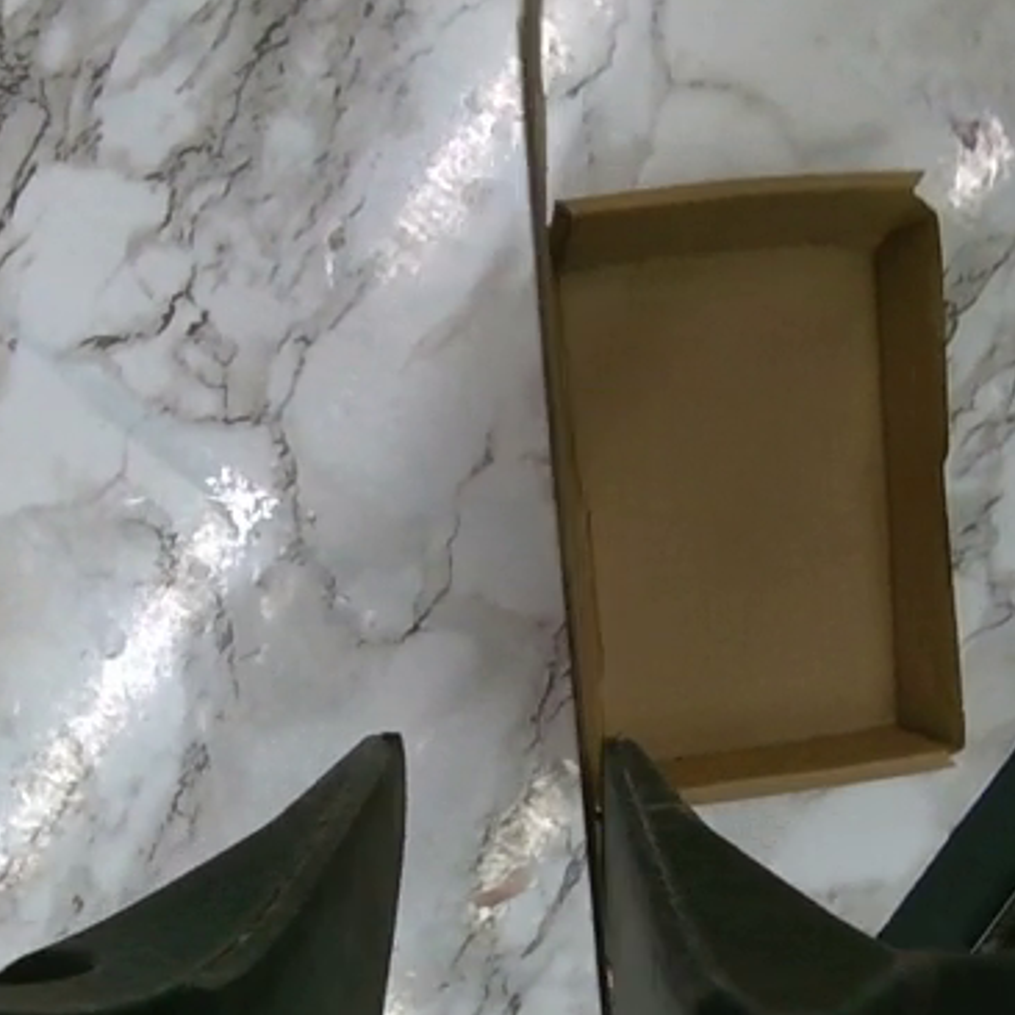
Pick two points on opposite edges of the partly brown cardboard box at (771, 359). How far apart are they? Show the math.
True size ≈ 9.2 cm
Edges: (548, 379), (940, 345)
Apparent size = √((940 - 548)² + (379 - 345)²) = 393 px
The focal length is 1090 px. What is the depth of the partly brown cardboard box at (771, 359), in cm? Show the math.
Depth = focal length × true size / apparent size = 1090 × 9.2 / 393 = 25.5 cm
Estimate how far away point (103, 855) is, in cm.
25.9
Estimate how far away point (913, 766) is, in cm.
25.6
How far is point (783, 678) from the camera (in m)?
0.273
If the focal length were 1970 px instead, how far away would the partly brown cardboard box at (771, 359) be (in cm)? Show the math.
Depth = focal length × true size / apparent size = 1970 × 9.2 / 393 = 46.1 cm
